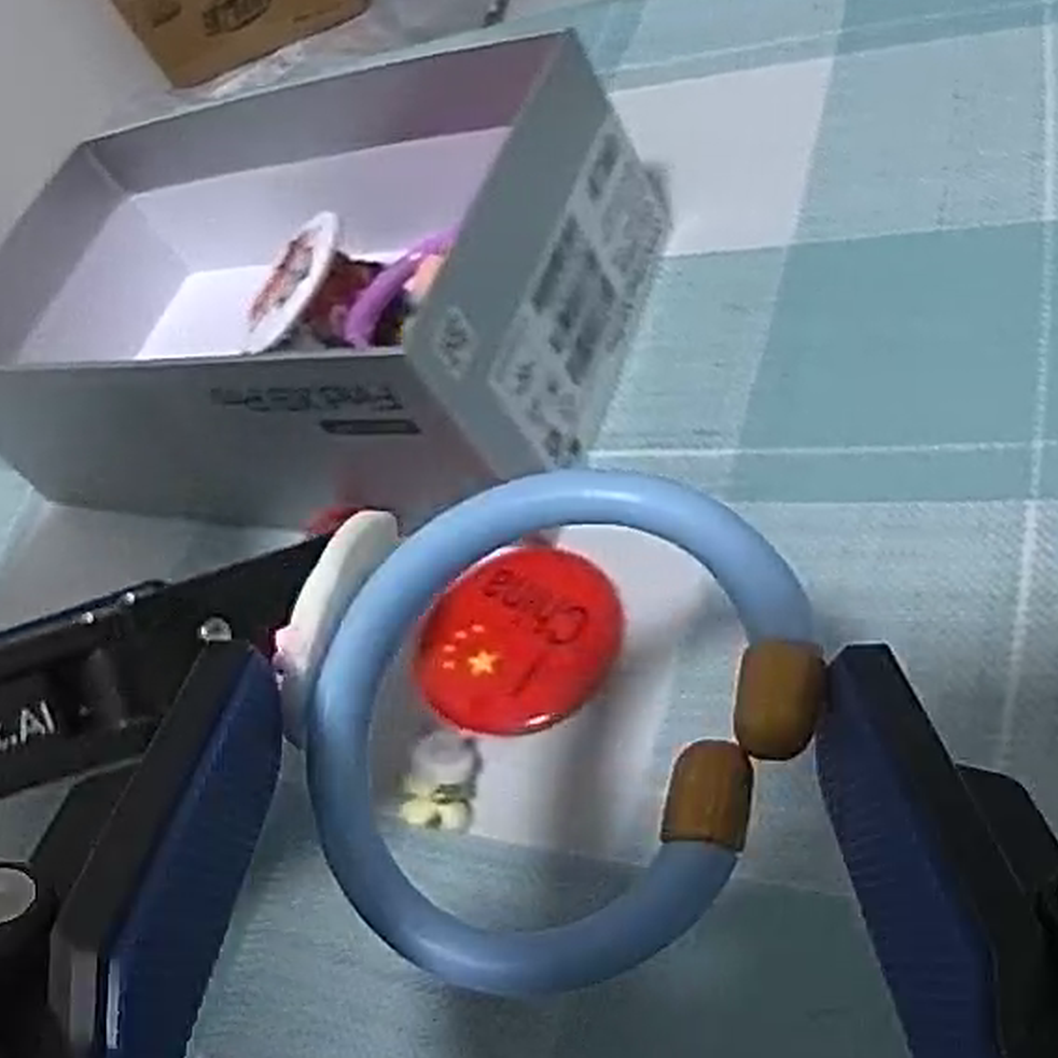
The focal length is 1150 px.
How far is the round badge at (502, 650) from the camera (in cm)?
22.2
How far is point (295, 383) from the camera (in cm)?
21.1
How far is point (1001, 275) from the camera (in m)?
0.226
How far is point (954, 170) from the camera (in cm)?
25.3
